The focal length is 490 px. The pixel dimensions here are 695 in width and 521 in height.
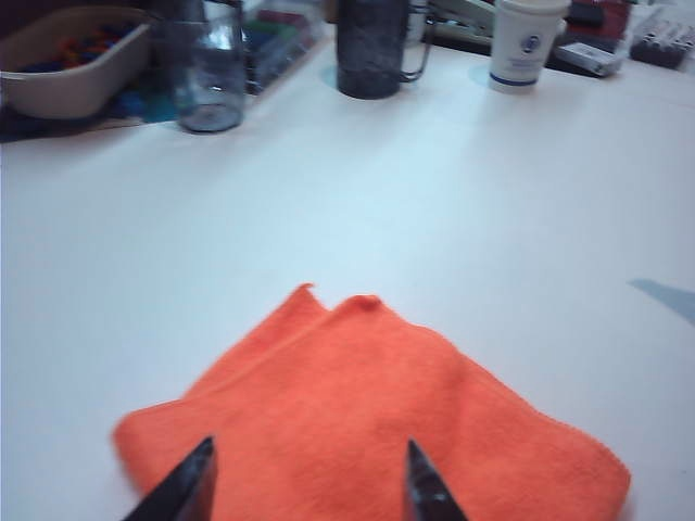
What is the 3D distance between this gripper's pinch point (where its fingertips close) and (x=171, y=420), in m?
0.15

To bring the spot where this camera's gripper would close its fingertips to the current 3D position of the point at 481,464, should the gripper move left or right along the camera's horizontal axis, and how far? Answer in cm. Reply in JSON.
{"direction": "right", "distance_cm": 6.5}

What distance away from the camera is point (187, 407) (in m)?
0.23

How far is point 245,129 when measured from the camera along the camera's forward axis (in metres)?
0.47

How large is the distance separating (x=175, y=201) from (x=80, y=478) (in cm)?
21.3

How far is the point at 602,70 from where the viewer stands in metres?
0.57

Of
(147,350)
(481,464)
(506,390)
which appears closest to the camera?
(481,464)

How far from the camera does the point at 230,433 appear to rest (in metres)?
0.23

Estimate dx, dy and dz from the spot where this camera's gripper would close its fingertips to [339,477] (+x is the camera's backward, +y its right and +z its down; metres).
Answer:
(-0.117, 0.002, 0.054)

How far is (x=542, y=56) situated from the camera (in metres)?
0.52

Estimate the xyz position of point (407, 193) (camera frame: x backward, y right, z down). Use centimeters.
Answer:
(-39.7, 4.1, -5.5)

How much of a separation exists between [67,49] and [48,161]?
15.8cm

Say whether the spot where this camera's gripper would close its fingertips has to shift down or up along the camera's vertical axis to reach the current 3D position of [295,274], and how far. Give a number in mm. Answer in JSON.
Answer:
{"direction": "up", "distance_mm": 30}

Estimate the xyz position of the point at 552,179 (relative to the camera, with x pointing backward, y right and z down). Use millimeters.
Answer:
(-418, 165, -70)

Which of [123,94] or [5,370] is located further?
[123,94]

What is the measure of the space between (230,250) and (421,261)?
13.2 cm

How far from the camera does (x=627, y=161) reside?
1.453 feet

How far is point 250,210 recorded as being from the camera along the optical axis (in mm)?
375

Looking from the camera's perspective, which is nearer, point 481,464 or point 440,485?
point 440,485

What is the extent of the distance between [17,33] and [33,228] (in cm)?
27.1

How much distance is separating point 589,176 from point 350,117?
0.744ft

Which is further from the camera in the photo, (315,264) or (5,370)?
(315,264)

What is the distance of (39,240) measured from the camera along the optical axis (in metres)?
0.34

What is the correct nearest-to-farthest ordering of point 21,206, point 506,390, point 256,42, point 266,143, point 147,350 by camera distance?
point 506,390 → point 147,350 → point 21,206 → point 266,143 → point 256,42

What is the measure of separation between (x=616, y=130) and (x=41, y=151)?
528 mm

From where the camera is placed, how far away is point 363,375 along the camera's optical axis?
0.26 m

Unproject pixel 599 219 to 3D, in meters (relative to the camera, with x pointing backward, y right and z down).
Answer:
(-0.380, 0.186, -0.032)
